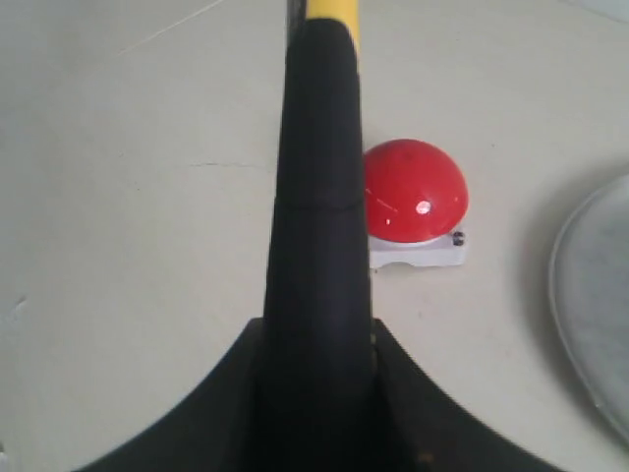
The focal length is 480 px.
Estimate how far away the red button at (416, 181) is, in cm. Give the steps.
Real span ≈ 7.4 cm
Endpoints: (415, 140), (418, 240)
Span in pixels = √((418 − 415)² + (240 − 140)²) = 100 px
Depth = focal length × real span / span in pixels = 480 × 7.4 / 100 = 35.5 cm
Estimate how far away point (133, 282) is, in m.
0.398
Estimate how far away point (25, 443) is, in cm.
33.1
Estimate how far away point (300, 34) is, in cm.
11.6
